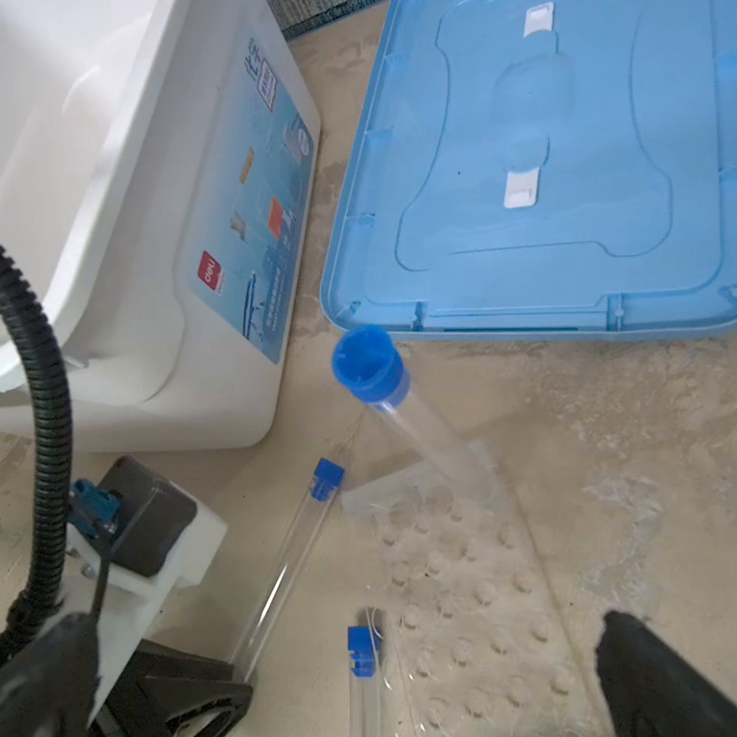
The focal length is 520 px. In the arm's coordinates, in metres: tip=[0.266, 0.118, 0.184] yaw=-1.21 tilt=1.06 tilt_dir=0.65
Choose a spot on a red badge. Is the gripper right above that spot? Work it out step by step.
Red badge: at (208, 272)
Going straight down, the gripper lands at: (517, 662)
Offset right in the picture ≈ -0.114 m
Offset up in the picture ≈ 0.169 m
Picture right, in the arm's axes = (cos(yaw), sin(yaw)) = (cos(-1.21), sin(-1.21)) = (0.353, -0.936)
Picture up, in the arm's axes = (-sin(yaw), cos(yaw)) = (0.936, 0.353)
Move = offset right · picture right + offset up · picture up = -0.114 · (0.353, -0.936) + 0.169 · (0.936, 0.353) = (0.118, 0.166) m
Target = tip + move = (0.266, 0.118) + (0.118, 0.166) = (0.384, 0.284) m
Distance to move = √(0.118² + 0.166²) = 0.204 m
Lined up (within 0.02 m)? 0.204 ≥ 0.02, so no
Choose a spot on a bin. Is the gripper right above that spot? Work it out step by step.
Bin: at (179, 142)
Going straight down, the gripper lands at: (517, 662)
Offset right in the picture ≈ -0.103 m
Offset up in the picture ≈ 0.210 m
Picture right, in the arm's axes = (cos(yaw), sin(yaw)) = (cos(-1.21), sin(-1.21)) = (0.353, -0.936)
Picture up, in the arm's axes = (-sin(yaw), cos(yaw)) = (0.936, 0.353)
Move = offset right · picture right + offset up · picture up = -0.103 · (0.353, -0.936) + 0.210 · (0.936, 0.353) = (0.160, 0.171) m
Target = tip + move = (0.266, 0.118) + (0.160, 0.171) = (0.426, 0.289) m
Distance to move = √(0.160² + 0.171²) = 0.234 m
Lined up (within 0.02 m)? 0.234 ≥ 0.02, so no
